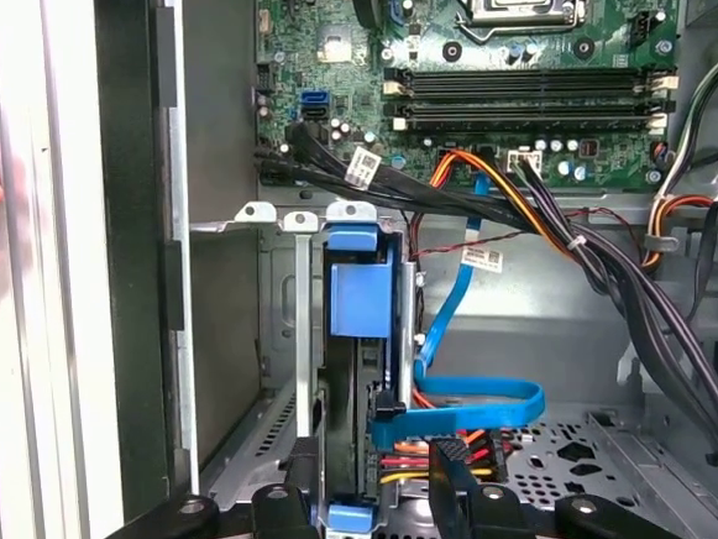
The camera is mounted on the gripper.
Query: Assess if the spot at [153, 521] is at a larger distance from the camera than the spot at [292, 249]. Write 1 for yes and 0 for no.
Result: 0
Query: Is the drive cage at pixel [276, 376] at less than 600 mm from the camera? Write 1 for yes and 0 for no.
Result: 1
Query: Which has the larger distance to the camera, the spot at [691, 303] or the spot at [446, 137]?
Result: spot at [446, 137]
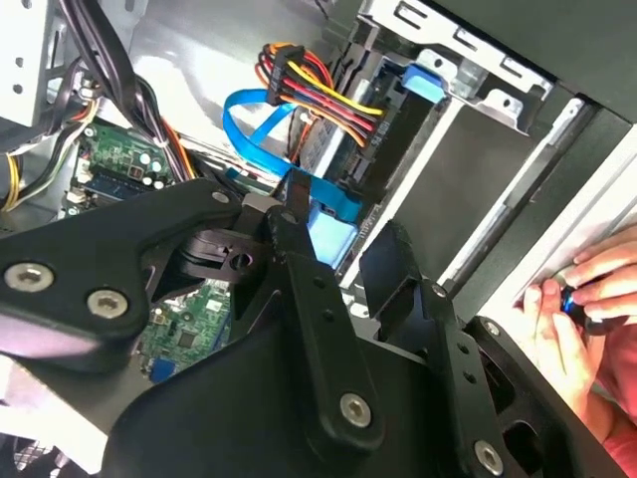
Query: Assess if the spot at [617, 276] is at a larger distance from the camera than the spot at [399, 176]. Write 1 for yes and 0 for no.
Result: 1
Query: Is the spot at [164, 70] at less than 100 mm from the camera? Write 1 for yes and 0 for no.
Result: 0
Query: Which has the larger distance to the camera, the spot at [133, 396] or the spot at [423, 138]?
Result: spot at [423, 138]
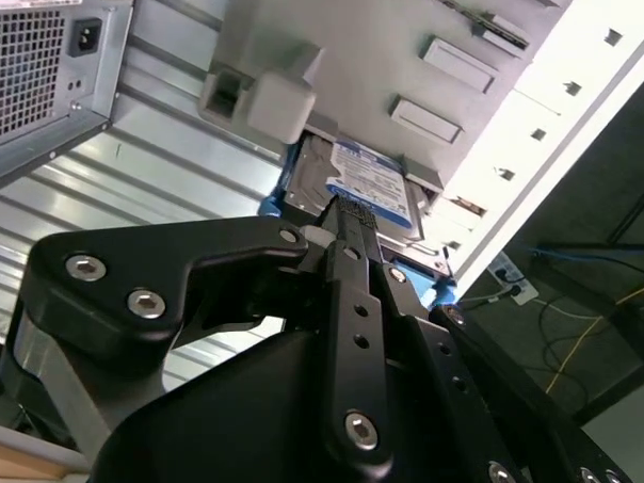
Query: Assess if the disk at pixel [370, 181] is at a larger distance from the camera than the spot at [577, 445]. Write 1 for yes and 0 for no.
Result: 1
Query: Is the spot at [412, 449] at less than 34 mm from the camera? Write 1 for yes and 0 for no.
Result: 0
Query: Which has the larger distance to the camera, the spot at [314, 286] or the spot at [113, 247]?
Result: spot at [314, 286]
